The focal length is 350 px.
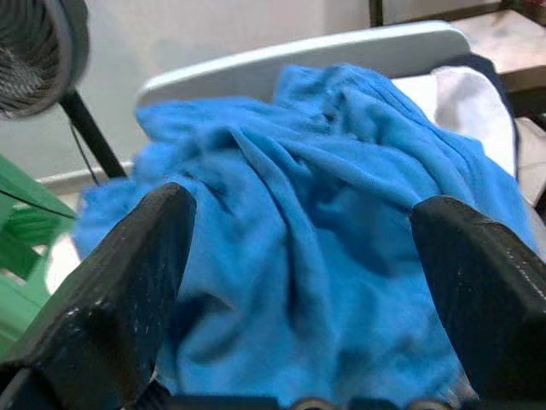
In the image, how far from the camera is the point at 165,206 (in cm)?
8.3

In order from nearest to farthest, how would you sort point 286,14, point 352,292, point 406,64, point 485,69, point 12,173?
1. point 352,292
2. point 485,69
3. point 406,64
4. point 12,173
5. point 286,14

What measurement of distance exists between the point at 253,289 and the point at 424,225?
0.07 metres

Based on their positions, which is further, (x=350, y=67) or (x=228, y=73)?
(x=228, y=73)

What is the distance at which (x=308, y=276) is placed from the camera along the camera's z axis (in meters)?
0.13

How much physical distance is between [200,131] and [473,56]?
0.28m

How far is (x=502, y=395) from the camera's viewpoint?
0.07 meters

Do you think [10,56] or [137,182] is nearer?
[137,182]

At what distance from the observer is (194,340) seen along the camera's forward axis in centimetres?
13.2

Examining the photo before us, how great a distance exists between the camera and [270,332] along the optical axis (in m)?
0.13

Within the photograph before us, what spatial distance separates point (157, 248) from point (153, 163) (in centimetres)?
11.9

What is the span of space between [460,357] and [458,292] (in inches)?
0.59

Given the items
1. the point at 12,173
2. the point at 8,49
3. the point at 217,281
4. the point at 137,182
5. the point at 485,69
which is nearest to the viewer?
the point at 217,281

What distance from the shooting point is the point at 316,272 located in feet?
0.44

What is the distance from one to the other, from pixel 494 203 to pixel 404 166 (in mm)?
54

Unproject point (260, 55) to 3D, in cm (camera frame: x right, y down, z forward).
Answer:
(-1.5, -16.0, 37.1)

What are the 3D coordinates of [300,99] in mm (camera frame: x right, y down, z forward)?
(20, -79, 264)

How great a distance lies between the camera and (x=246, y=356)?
5.19 inches

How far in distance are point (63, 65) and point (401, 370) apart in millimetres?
548

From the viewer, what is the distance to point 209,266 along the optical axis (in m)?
0.13

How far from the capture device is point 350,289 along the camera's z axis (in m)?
0.15

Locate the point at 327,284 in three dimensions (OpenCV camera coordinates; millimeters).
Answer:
(21, 32, 134)

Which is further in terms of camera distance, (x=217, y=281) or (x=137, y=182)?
(x=137, y=182)
